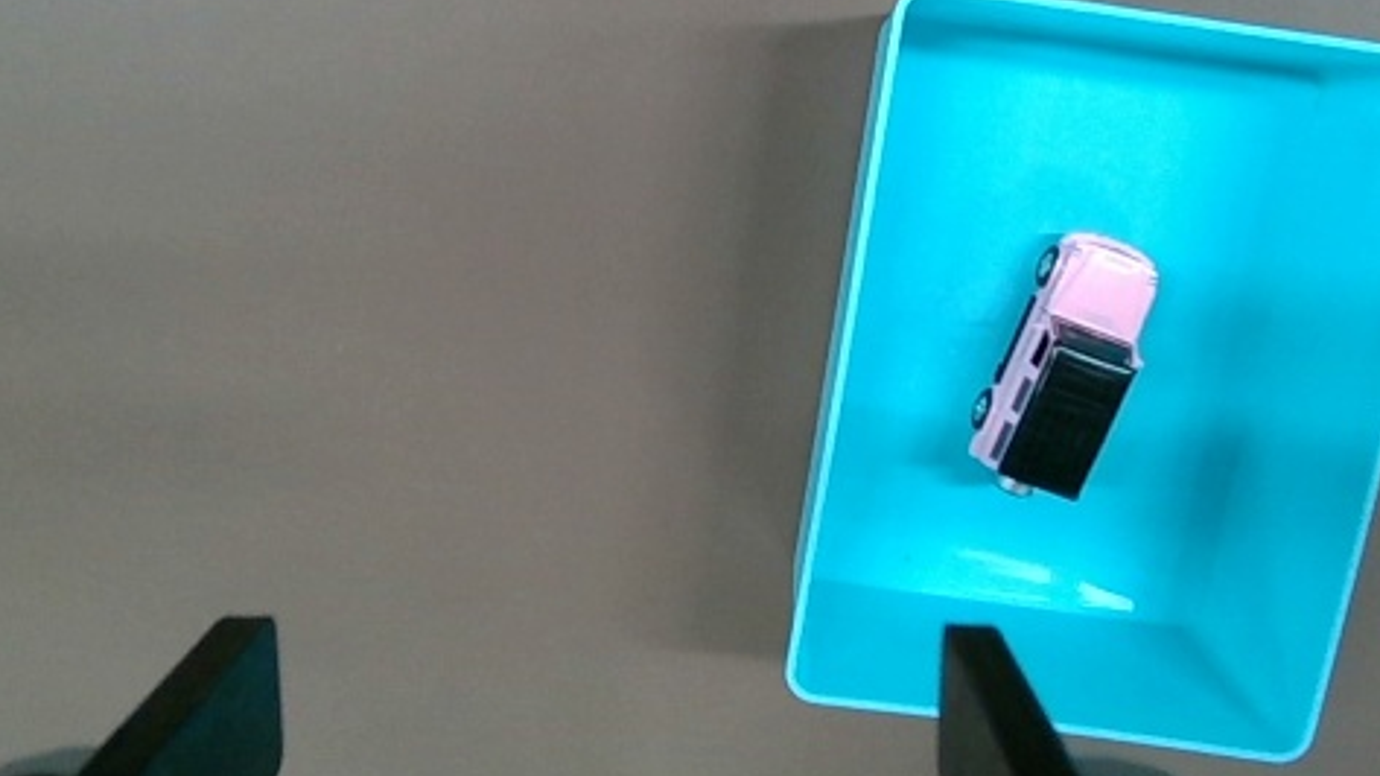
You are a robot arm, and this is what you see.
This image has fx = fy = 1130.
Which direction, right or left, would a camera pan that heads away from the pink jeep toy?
Left.
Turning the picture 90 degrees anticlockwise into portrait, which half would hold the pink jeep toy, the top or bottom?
Top.
